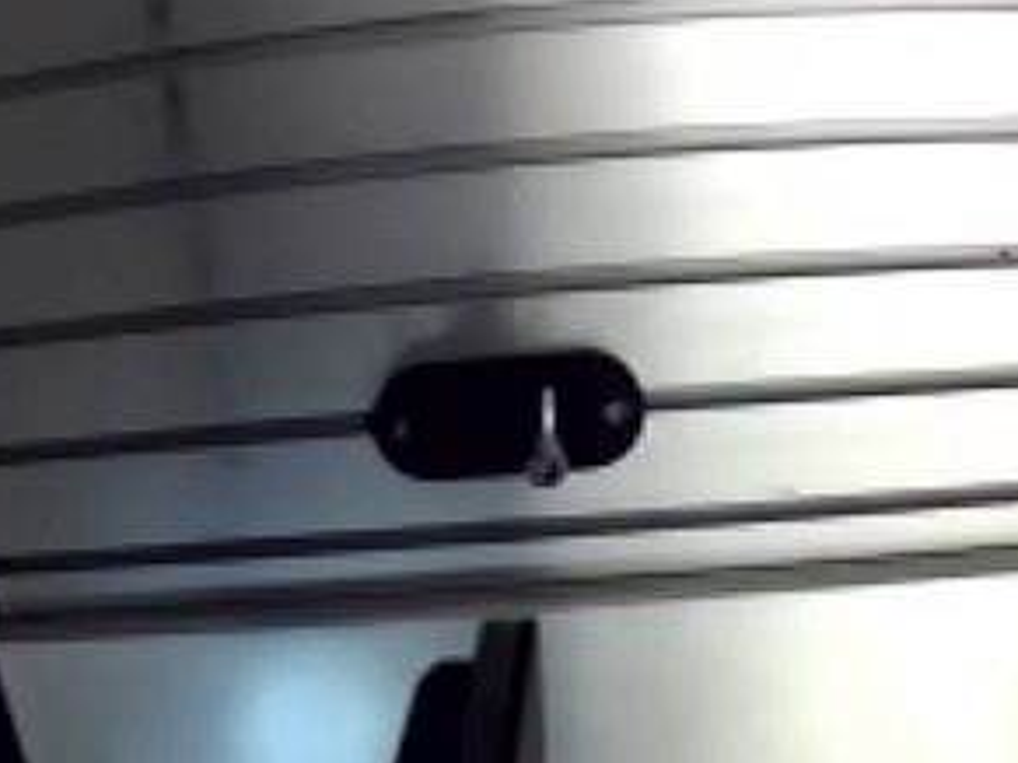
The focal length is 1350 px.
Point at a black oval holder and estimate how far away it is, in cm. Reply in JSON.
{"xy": [512, 414], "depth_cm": 50.4}
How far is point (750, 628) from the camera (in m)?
0.55
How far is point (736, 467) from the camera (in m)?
0.53
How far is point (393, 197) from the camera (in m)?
0.49
